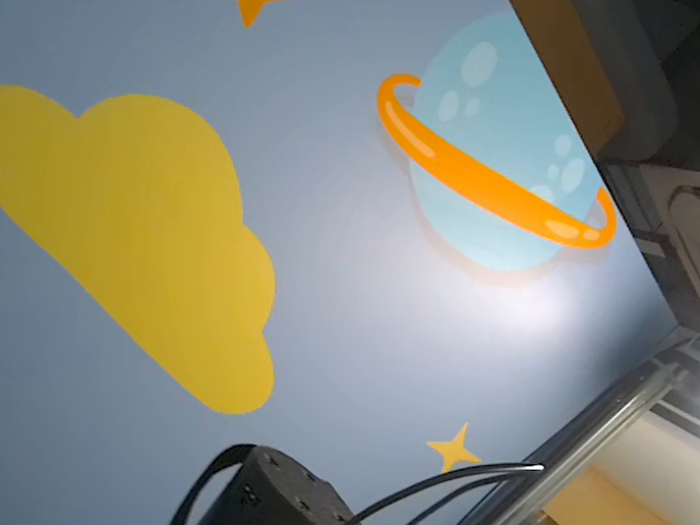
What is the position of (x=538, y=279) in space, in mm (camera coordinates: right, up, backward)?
(200, -28, -805)

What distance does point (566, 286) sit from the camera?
0.822m

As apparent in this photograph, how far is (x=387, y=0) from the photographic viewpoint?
67.7 centimetres

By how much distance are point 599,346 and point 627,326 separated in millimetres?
38

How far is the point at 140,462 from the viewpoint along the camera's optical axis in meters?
0.674

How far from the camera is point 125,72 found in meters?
0.601

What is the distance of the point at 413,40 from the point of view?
693 millimetres

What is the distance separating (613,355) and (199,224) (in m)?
0.521

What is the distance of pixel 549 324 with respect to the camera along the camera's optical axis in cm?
82.7

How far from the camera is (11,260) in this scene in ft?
1.937

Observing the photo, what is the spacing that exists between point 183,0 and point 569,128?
395 mm

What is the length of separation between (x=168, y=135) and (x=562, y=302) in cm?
46.5

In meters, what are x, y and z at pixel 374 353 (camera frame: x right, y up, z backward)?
(0.025, -0.096, -0.748)

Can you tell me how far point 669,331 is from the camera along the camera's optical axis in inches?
35.20

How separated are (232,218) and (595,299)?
1.423 feet

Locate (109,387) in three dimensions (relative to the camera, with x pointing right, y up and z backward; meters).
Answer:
(-0.238, -0.113, -0.646)

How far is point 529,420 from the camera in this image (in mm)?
847

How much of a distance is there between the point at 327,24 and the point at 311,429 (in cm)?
35.9
